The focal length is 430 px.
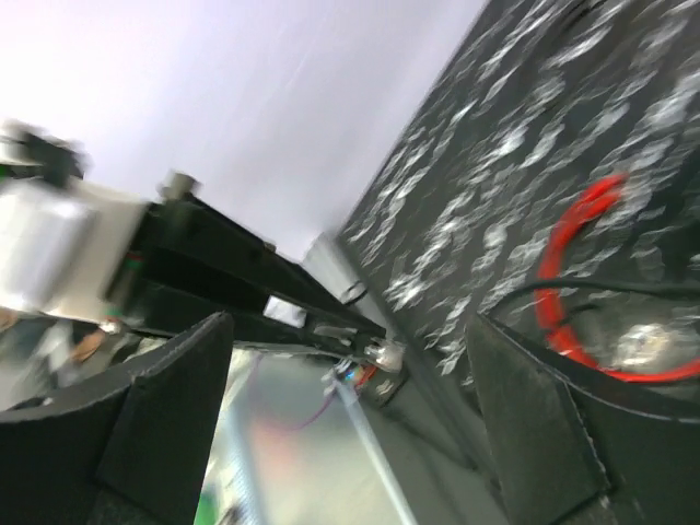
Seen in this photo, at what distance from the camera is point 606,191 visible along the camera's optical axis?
472 mm

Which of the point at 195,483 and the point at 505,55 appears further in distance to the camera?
the point at 505,55

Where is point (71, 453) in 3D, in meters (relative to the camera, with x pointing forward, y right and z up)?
(0.064, -0.043, -0.028)

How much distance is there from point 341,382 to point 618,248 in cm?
45.9

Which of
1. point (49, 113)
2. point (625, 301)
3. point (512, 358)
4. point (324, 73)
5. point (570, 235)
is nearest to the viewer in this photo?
point (512, 358)

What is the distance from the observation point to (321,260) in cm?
87.8

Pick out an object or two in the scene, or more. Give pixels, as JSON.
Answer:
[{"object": "thin bright-red cable", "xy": [574, 208]}]

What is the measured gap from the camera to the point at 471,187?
2.055 feet

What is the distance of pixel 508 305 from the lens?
527 mm

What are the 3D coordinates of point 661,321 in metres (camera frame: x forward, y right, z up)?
(0.399, 0.289, -0.051)

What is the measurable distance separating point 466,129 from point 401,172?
0.140 m

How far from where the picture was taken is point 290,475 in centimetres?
76.1

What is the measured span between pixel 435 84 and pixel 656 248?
0.485m

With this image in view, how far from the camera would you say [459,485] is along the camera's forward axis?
50.6 cm

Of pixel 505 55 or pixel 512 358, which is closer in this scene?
pixel 512 358

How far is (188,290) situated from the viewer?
0.204 meters

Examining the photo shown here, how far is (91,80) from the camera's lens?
0.618 m

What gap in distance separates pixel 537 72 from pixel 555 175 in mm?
171
